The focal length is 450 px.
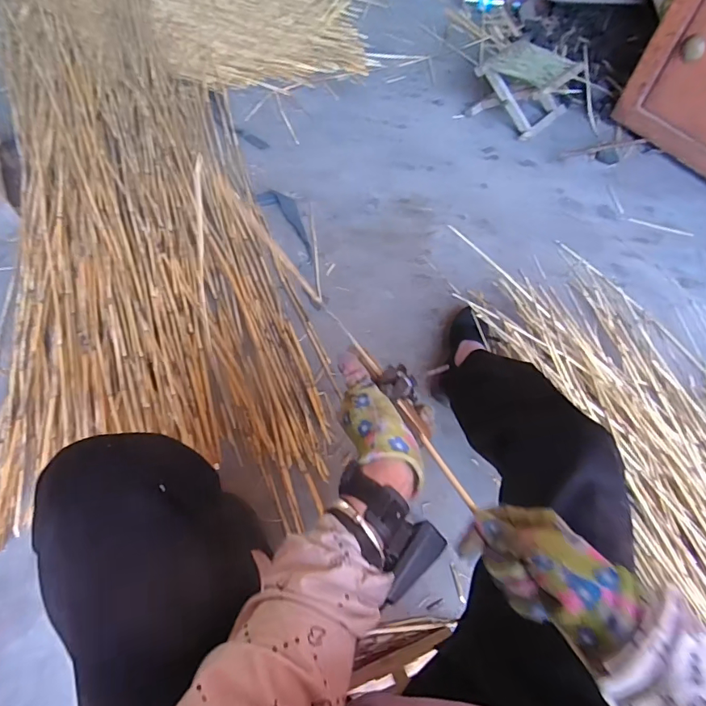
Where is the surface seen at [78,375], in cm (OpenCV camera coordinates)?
(-50.7, 4.1, 82.9)

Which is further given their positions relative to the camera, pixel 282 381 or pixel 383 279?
pixel 383 279

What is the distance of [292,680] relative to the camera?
0.265 meters

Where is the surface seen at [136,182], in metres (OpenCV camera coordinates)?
(-0.539, -0.426, 1.118)

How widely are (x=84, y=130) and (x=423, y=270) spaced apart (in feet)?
3.203

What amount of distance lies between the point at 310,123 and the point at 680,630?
1465mm

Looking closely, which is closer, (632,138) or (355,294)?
(355,294)

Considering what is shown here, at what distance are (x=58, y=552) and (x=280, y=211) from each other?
3.151 ft

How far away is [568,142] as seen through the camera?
1404 mm

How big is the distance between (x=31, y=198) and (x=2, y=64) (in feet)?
2.031

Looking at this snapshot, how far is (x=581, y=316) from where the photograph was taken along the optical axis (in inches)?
34.85

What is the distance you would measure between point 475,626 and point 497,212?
105.5cm

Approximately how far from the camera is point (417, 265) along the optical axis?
112.5 centimetres

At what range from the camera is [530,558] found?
333mm

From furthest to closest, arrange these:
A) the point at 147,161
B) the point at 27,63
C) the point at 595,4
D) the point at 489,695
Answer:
the point at 595,4, the point at 27,63, the point at 147,161, the point at 489,695

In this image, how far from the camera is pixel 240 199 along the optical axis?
3.875 ft

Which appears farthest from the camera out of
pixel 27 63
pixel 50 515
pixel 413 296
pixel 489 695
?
pixel 27 63

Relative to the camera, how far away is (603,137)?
1.420m

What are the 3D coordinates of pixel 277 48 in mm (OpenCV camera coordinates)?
(-264, -1063, 1567)

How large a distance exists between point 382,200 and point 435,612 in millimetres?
980

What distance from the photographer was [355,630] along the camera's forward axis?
0.298 m

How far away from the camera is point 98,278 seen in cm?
96.8
